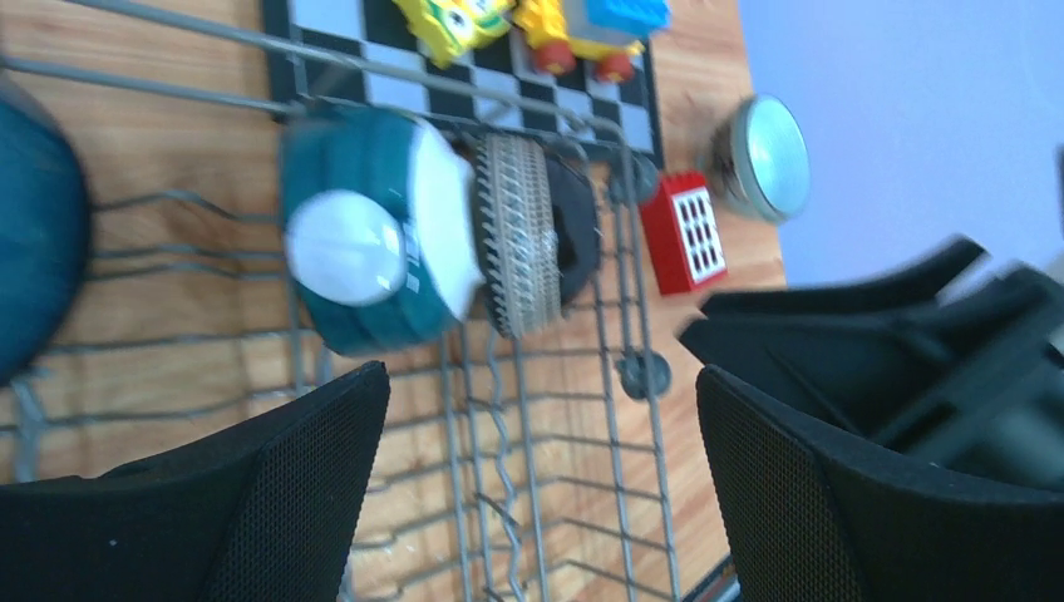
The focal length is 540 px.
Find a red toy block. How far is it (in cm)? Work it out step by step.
Pixel: (678, 213)
Opposite edges: (667, 174), (695, 290)
Size in the image = √((695 − 667)² + (290 − 174)²) = 119 px
True size ≈ 10.0 cm
Distance from the camera = focal length × true size / size in the image = 540 × 10.0 / 119 = 45.4 cm
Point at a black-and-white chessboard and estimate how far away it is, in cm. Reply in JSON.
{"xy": [323, 30], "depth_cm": 27.9}
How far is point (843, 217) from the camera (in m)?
0.632
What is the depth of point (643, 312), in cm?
31.5
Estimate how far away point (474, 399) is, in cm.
34.2
